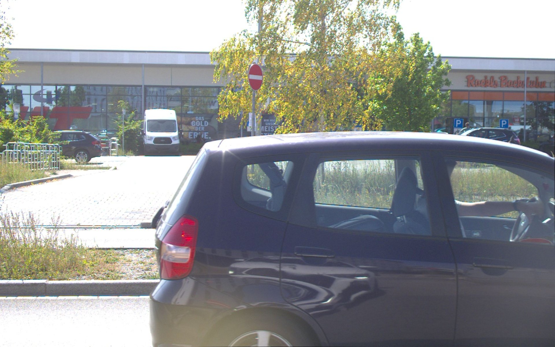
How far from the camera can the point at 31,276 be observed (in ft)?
29.6

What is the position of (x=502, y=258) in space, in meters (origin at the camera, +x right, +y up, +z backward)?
(1.18, -0.45, -5.13)

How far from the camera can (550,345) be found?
199 inches

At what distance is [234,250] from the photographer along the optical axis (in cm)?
518

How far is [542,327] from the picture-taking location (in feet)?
16.6

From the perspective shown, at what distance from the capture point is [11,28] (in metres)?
24.5

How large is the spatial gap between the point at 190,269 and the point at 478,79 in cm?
6740

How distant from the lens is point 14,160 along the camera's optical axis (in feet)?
103

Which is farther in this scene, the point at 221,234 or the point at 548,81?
the point at 548,81

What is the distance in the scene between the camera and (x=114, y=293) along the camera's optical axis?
509 centimetres

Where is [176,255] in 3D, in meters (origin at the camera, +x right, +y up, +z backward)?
(-0.51, -0.43, -5.05)

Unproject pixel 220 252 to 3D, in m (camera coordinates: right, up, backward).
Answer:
(-0.28, -0.42, -5.06)

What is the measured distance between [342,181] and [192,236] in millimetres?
942

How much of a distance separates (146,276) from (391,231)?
2.06m

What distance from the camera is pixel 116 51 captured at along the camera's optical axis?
2494 inches

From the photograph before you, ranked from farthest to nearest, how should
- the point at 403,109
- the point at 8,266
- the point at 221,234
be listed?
the point at 403,109
the point at 8,266
the point at 221,234

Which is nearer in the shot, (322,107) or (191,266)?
(191,266)

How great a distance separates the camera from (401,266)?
5.06 meters

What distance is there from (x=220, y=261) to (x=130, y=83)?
6398 centimetres

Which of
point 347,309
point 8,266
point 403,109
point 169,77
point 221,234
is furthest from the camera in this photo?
point 169,77

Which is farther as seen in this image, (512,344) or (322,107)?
(322,107)

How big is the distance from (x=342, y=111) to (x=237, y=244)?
59.2 feet

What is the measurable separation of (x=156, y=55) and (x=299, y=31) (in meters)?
39.6
